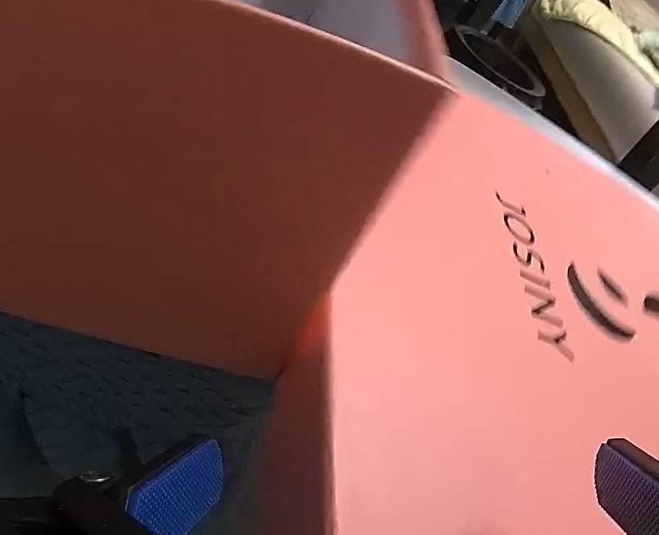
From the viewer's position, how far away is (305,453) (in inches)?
6.15

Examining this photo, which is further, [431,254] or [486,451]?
[431,254]

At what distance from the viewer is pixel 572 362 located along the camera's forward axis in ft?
0.719

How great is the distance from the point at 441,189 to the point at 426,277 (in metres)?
0.061

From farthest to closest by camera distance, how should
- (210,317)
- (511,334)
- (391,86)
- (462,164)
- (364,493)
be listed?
(462,164)
(511,334)
(210,317)
(364,493)
(391,86)

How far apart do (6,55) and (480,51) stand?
1131 millimetres

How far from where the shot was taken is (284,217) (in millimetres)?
139

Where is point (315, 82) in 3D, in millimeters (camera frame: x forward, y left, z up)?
(113, 3, 36)

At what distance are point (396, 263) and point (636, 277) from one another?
0.181 m

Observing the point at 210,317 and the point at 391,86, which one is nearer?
the point at 391,86

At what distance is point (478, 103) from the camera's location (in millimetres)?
351

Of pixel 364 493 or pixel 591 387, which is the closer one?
pixel 364 493

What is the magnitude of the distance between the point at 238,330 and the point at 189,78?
0.262ft

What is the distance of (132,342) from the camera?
0.171 m

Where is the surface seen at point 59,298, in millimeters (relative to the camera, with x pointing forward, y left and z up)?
(156, 77, -8)

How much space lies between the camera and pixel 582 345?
23.2cm

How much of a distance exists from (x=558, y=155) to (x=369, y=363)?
262 mm

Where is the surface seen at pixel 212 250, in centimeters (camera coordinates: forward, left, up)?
(14.6, 2.9, 0.4)

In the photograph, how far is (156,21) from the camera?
101mm

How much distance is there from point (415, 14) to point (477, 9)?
1613mm

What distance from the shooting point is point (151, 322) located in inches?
6.49

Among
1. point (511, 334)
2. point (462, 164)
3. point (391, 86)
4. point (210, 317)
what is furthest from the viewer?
point (462, 164)

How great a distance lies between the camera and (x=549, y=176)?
1.092 feet
